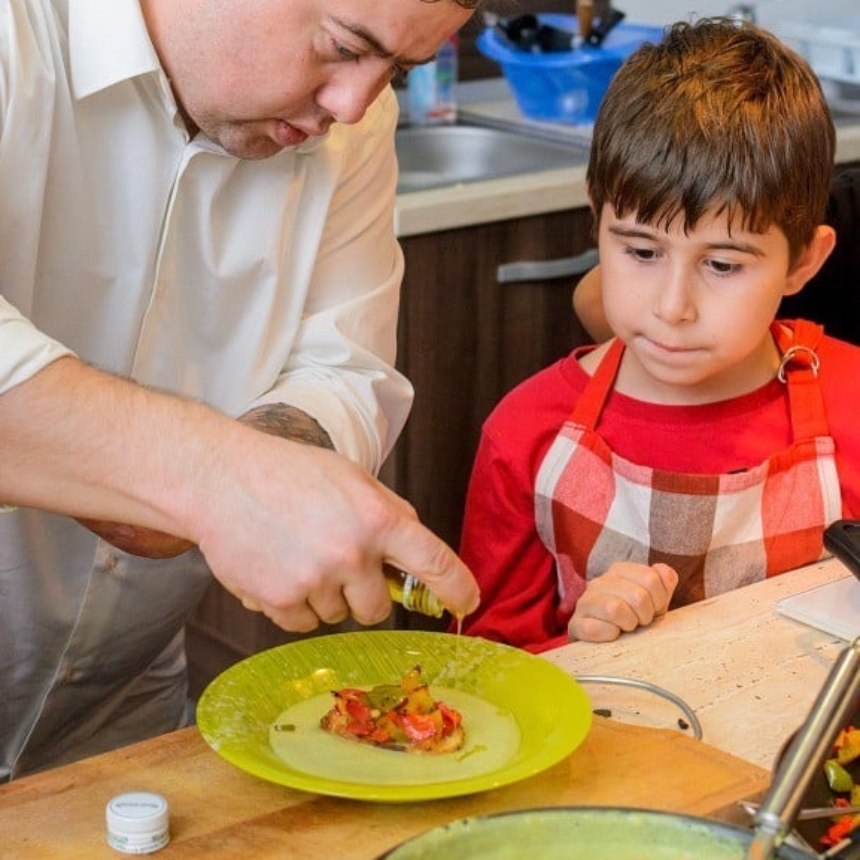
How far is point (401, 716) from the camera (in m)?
1.17
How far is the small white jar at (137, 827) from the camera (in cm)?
100.7
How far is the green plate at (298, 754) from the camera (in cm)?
119.9
